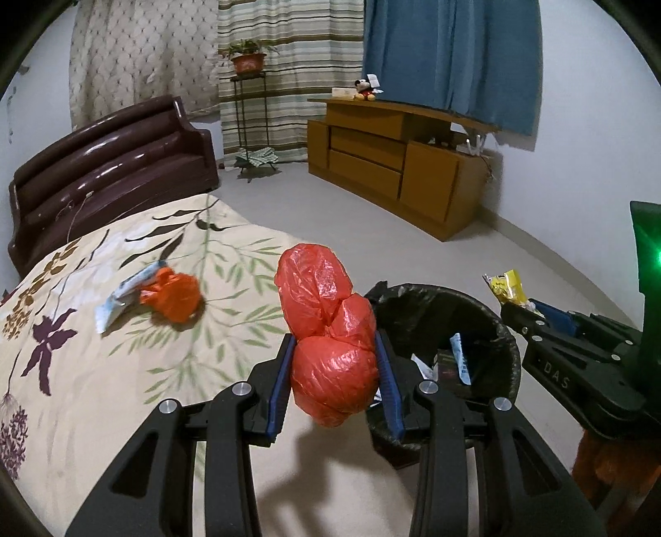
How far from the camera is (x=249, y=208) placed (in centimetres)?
161.8

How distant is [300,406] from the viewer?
0.100 meters

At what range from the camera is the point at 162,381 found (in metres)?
0.144

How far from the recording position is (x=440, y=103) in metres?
1.330

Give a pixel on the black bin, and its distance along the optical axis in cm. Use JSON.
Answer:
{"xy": [488, 314], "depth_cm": 32.0}

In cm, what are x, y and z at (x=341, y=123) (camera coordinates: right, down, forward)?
(4.9, -102.4, 146.6)

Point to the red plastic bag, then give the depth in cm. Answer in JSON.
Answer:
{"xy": [326, 335], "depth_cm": 10.8}

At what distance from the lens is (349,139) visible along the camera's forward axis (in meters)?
1.523

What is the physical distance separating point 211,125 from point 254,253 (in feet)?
8.495

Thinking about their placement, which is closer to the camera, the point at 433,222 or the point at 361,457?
the point at 361,457

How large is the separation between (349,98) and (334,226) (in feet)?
3.103

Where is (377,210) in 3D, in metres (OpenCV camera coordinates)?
(0.278, -0.429, 1.574)

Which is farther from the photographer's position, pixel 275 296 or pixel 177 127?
pixel 177 127

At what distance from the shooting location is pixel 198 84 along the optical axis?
165.0 centimetres

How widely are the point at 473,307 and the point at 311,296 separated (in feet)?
1.026

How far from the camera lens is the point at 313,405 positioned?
0.093 metres

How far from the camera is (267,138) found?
2.037m

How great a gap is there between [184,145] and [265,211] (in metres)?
1.158
